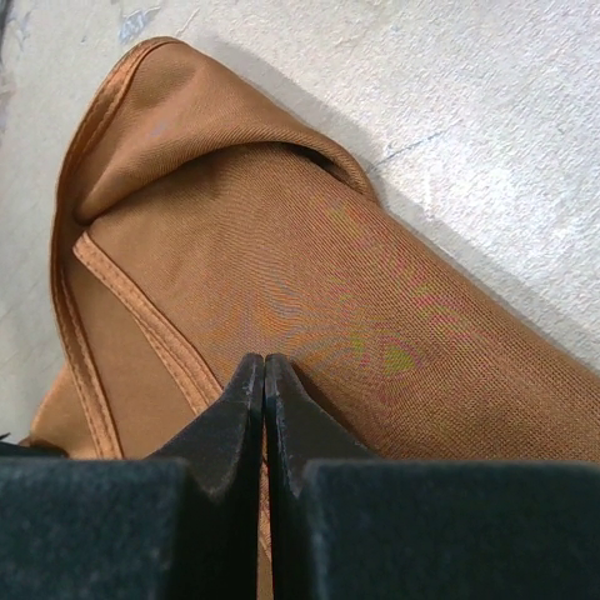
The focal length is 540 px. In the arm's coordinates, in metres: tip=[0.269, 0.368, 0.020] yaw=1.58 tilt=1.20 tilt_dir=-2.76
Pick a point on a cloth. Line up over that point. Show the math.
Cloth: at (231, 253)
Going straight down, the gripper lands at: (286, 365)
Offset right in the picture ≈ -0.010 m
Offset up in the picture ≈ 0.033 m
Picture right, in the arm's axes = (cos(yaw), sin(yaw)) = (cos(1.58), sin(1.58)) = (-0.009, 1.000)
Picture up, in the arm's axes = (-sin(yaw), cos(yaw)) = (-1.000, -0.009)
Move = offset right · picture right + offset up · picture up = -0.010 · (-0.009, 1.000) + 0.033 · (-1.000, -0.009) = (-0.033, -0.010) m
Goal = tip + move = (0.269, 0.368) + (-0.033, -0.010) = (0.236, 0.358) m
Length of the move = √((-0.033)² + (-0.010)²) = 0.034 m
Already lined up (within 0.02 m)? 0.034 ≥ 0.02, so no
